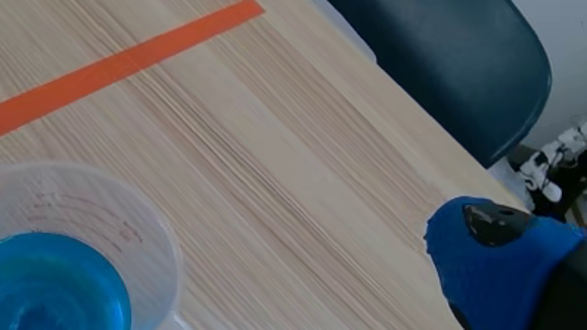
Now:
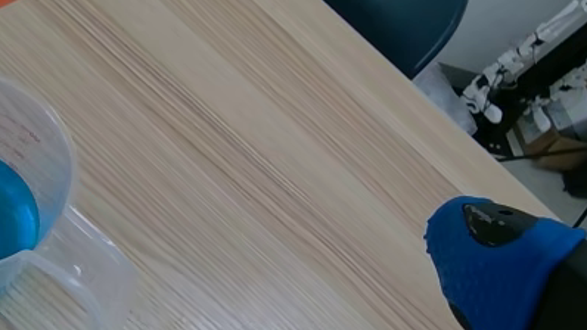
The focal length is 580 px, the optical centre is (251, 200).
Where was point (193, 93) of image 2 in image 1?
[276, 180]
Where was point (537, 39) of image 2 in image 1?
out of view
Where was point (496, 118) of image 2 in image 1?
[555, 197]
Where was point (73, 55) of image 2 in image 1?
[162, 139]
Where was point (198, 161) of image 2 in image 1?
[279, 251]
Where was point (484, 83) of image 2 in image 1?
[543, 160]
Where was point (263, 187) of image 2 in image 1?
[343, 281]
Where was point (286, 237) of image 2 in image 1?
out of view
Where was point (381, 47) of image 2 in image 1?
[456, 135]
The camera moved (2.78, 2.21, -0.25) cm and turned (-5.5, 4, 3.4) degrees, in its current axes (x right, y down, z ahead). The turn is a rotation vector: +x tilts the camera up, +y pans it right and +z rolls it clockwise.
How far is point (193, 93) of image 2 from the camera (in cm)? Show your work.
In image 1: (276, 180)
Lens distortion: small
Without the rotation = (276, 180) rotated by (5.5, -4, -3.4) degrees = (233, 124)
Parallax in x = 233 - 193 = 40 px
Pixels from centre = 233 - 251 = -18 px
Depth = (focal length · move right - pixels from centre · move ahead) / parallax = (580 · 2.78 - (-18) · (-0.25)) / 40 = (1612.4 - 4.5) / 40 = 1607.9 / 40 = 40.2 cm
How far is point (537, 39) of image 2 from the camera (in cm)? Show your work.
In image 1: out of view, so can't triangulate
Estimated depth ≈ 153.9 cm
